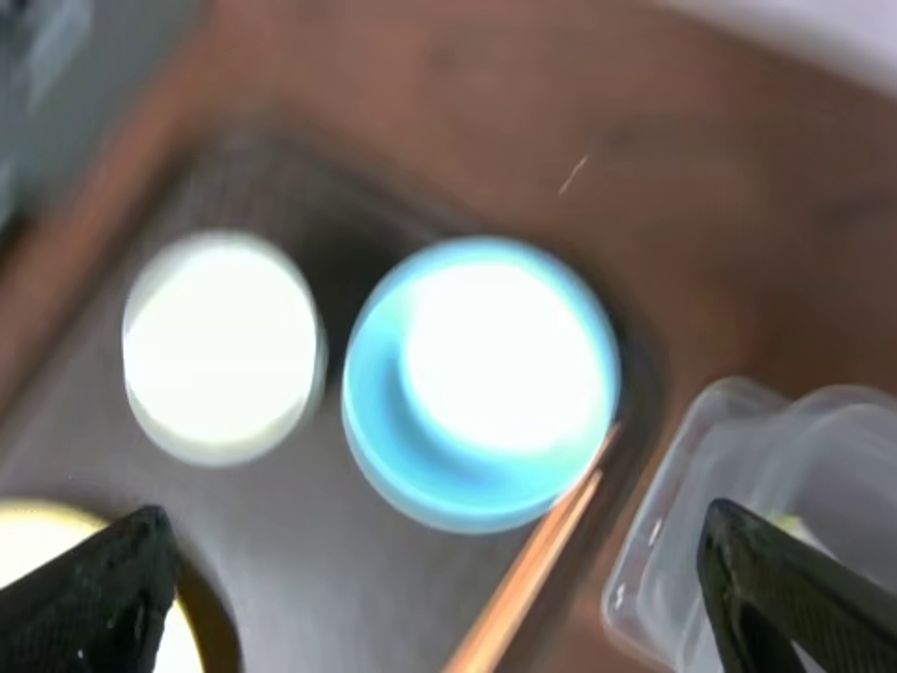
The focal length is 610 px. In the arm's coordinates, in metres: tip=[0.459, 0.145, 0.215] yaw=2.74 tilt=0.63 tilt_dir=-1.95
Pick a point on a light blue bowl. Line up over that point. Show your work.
Light blue bowl: at (469, 492)
Spot straight below the gripper: (433, 492)
Offset right in the image ≈ 0.017 m
Offset up in the image ≈ 0.000 m
Image right, in the arm's axes = (cos(yaw), sin(yaw)) = (cos(2.74), sin(2.74)) = (-0.920, 0.391)
Image up, in the arm's axes = (-sin(yaw), cos(yaw)) = (-0.391, -0.920)
Move = offset right * image right + offset up * image up = 0.017 * (-0.920, 0.391) + 0.000 * (-0.391, -0.920) = (-0.016, 0.007) m
Goal = tip + move = (0.459, 0.145) + (-0.016, 0.007) = (0.443, 0.152) m
Length of the move = sqrt((-0.016)^2 + 0.007^2) = 0.017 m
Lined up before moving (within 0.02 m)? 0.017 < 0.02, so yes
